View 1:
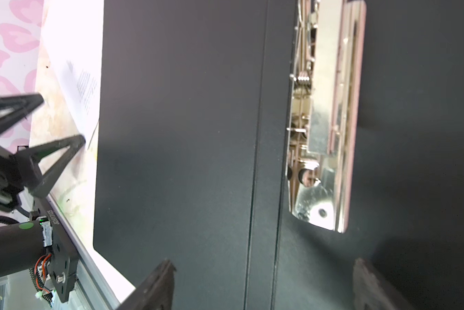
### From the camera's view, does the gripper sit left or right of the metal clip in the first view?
left

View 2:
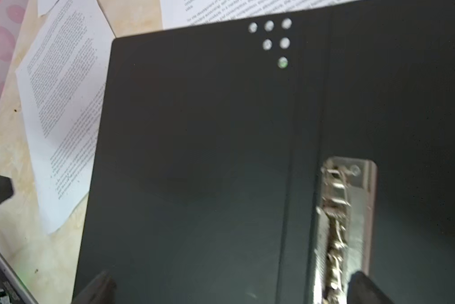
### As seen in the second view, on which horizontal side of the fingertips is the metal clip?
right

